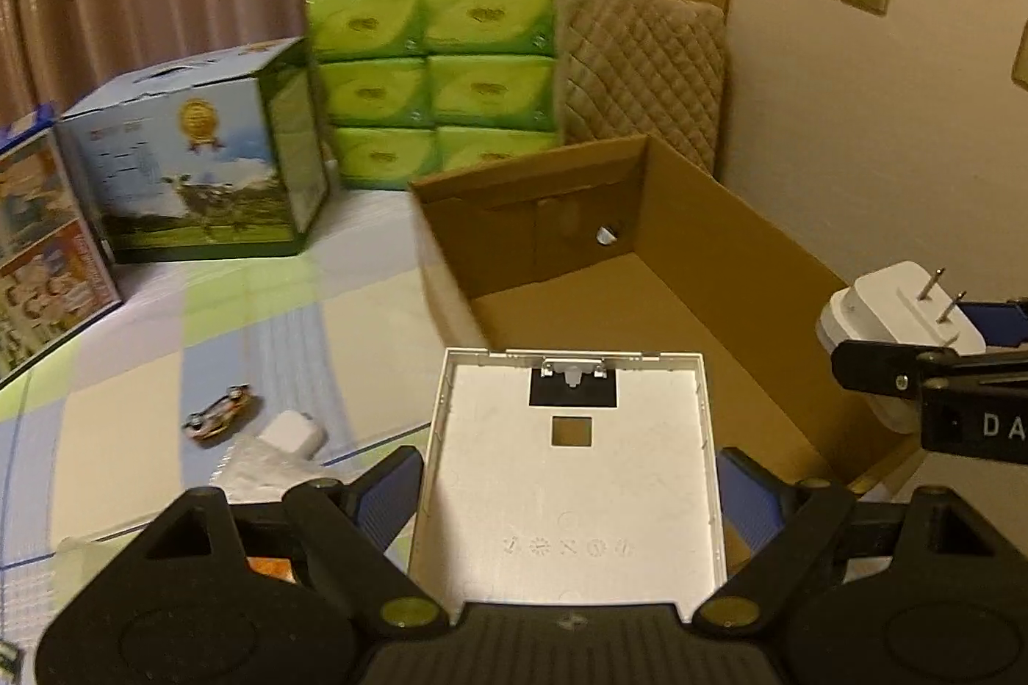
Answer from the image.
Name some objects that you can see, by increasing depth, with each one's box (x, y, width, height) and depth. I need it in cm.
- toy car: [183, 385, 71, 58]; 33.7 cm
- blue green milk carton box: [59, 39, 269, 222]; 42.0 cm
- green tissue pack: [428, 56, 129, 75]; 51.1 cm
- green tissue pack: [318, 58, 115, 70]; 51.8 cm
- brown cardboard box: [411, 136, 504, 356]; 52.1 cm
- green tissue pack: [437, 127, 124, 44]; 56.0 cm
- green tissue pack: [334, 128, 105, 61]; 57.5 cm

